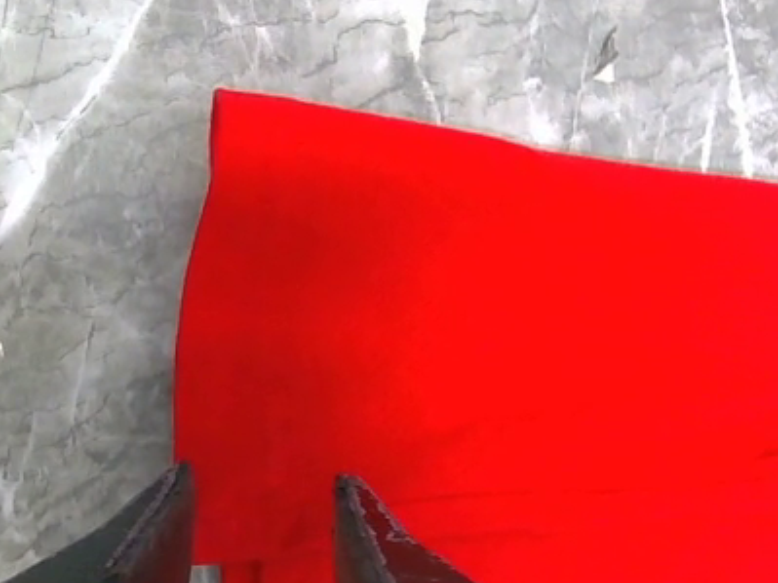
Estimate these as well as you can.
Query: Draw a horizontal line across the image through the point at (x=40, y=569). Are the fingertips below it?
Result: No.
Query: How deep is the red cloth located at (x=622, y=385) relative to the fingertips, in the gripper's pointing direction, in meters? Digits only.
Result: 0.059
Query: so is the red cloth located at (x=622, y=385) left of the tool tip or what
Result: No.
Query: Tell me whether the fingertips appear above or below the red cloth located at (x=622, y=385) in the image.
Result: Below.
